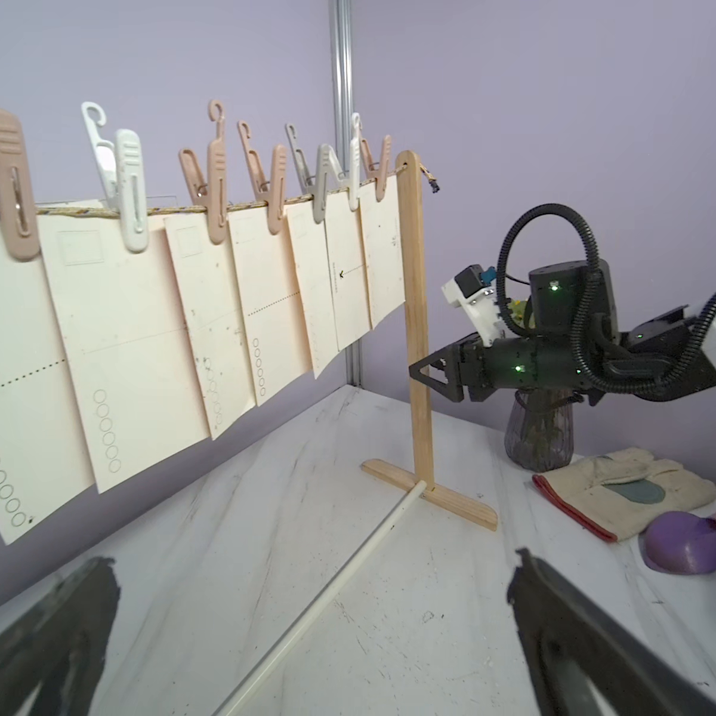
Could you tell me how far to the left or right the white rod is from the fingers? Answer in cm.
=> Left by 2.3 cm
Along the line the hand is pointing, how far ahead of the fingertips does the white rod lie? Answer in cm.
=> Around 20.9 cm
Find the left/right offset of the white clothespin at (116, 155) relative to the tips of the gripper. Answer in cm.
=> Left by 9.9 cm
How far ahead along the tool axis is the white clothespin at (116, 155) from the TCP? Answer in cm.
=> Around 15.2 cm
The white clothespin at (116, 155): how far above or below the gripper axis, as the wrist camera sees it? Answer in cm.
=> Up by 8.0 cm
